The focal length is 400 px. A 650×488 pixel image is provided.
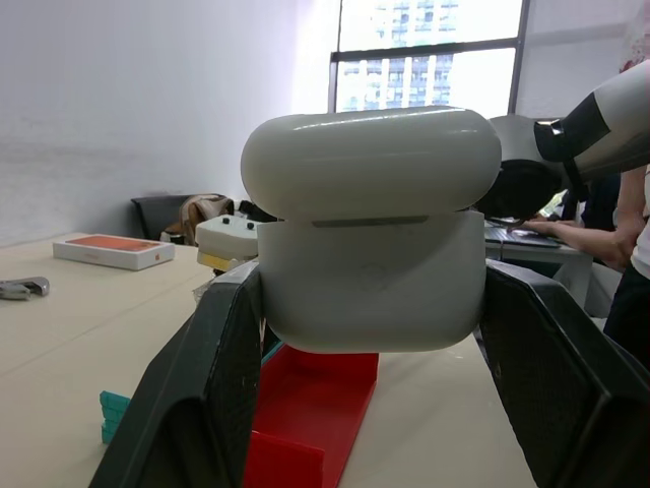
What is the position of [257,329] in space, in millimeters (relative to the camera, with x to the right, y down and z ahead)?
(-15, 18, 91)

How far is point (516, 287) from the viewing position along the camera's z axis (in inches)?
3.06

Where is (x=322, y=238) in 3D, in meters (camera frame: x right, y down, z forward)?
(0.000, -0.002, 0.088)

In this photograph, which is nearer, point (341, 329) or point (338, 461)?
point (341, 329)

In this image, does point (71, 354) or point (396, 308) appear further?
point (71, 354)

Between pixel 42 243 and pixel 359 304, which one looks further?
pixel 42 243

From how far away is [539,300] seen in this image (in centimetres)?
7.1

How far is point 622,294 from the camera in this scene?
774 millimetres

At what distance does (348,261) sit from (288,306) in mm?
17

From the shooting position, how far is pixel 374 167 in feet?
0.24

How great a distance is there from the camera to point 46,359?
1.168 ft

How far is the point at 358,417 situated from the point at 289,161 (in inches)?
10.13

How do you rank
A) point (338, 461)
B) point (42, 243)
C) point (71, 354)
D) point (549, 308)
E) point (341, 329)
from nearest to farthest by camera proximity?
point (549, 308) → point (341, 329) → point (338, 461) → point (71, 354) → point (42, 243)

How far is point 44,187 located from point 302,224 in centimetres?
98.8

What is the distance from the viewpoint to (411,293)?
8.6cm

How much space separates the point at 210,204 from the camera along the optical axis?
1.10 metres

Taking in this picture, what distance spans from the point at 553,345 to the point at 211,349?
55mm

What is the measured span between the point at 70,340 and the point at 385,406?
0.31m

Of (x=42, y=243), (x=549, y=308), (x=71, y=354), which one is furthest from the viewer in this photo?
(x=42, y=243)

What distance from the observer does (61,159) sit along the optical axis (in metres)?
0.90

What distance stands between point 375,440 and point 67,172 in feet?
3.12

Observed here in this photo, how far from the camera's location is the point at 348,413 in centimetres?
30.2

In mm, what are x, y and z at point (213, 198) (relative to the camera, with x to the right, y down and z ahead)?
(-307, -143, 1139)
